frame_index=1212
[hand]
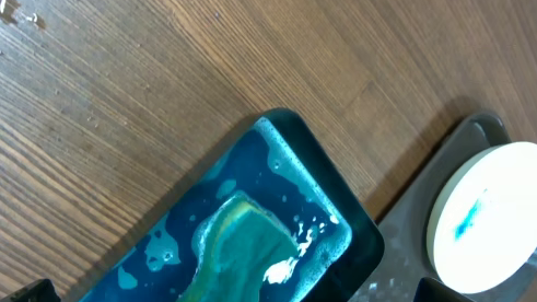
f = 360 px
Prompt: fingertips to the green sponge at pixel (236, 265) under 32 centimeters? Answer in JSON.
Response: {"result": true}

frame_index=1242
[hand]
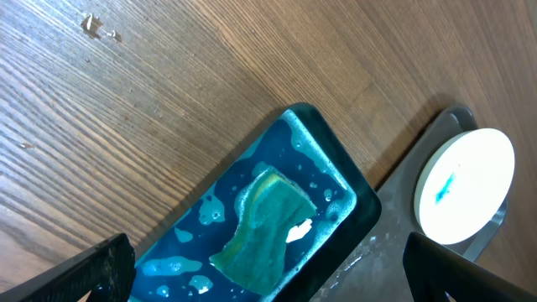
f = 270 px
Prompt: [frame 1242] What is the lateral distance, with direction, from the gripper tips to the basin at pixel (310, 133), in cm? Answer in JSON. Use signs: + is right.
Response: {"right_cm": 4.6}

